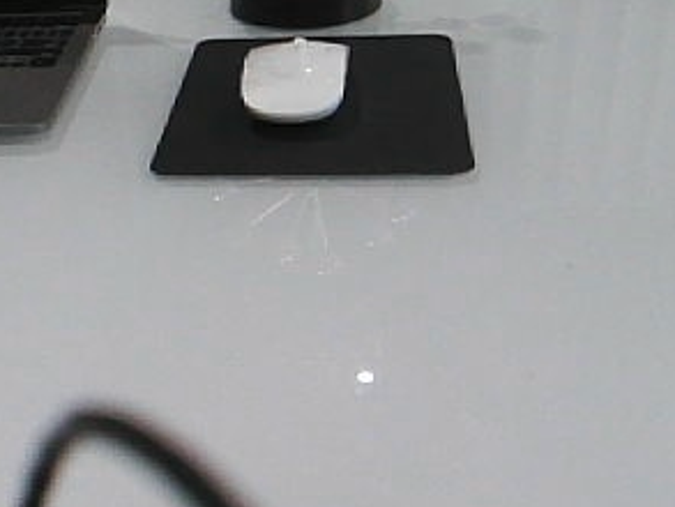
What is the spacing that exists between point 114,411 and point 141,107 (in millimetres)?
293

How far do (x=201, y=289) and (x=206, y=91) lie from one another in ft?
0.736

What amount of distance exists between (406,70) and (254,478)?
0.380m

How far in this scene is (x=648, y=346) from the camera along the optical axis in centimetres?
44.3

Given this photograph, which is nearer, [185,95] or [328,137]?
[328,137]

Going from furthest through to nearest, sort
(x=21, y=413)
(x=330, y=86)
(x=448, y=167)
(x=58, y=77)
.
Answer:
(x=58, y=77) > (x=330, y=86) > (x=448, y=167) > (x=21, y=413)

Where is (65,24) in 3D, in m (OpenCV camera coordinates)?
(-0.183, -0.155, 0.759)

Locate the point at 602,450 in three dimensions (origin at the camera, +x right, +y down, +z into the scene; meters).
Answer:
(0.087, 0.066, 0.389)

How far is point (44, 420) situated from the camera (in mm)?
398

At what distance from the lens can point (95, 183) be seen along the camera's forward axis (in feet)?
1.864

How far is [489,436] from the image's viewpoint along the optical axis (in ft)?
1.294

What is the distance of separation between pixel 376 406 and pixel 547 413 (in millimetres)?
59

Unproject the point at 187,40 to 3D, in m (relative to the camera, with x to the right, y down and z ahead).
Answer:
(-0.100, -0.142, 0.757)

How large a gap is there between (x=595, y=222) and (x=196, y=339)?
196mm

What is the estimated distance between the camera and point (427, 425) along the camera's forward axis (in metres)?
0.399

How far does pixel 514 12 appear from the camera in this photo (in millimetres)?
791

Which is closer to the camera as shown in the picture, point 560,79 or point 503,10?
point 560,79

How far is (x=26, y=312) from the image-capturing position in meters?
0.461

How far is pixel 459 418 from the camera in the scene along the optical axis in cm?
40.3

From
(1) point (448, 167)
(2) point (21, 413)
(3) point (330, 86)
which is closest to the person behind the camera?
(2) point (21, 413)

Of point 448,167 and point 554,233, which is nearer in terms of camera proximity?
point 554,233

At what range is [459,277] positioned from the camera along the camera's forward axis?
48.7cm

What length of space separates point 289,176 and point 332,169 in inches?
0.87
